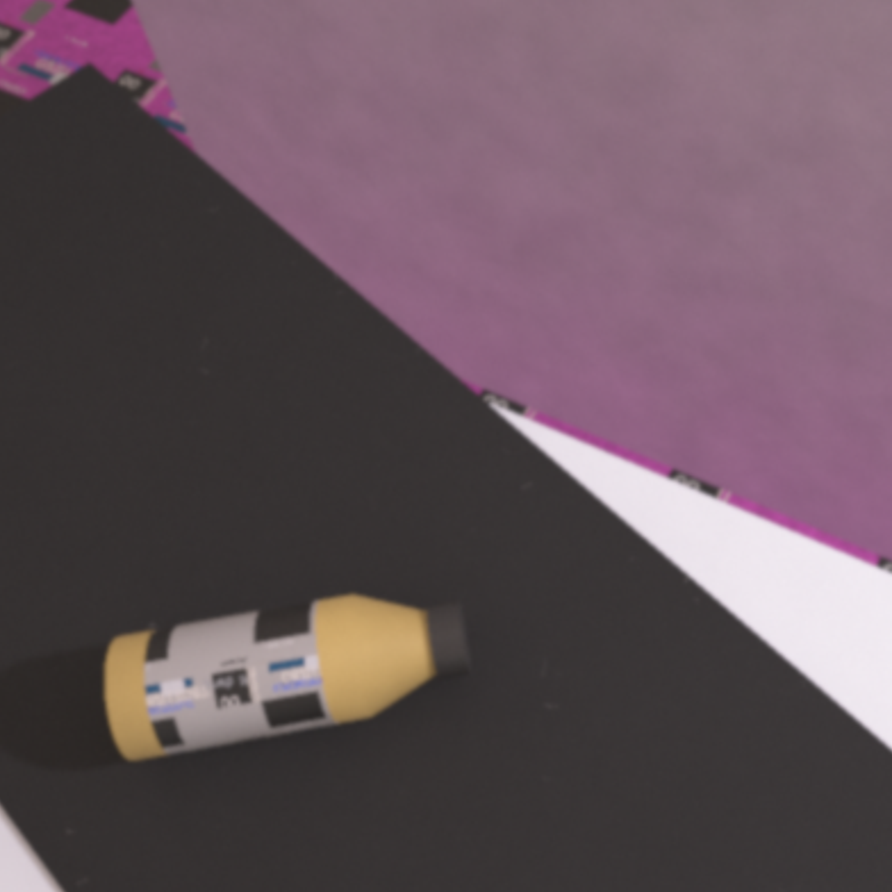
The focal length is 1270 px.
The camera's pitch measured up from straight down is 31°.
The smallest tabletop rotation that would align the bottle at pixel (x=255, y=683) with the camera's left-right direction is 7°.
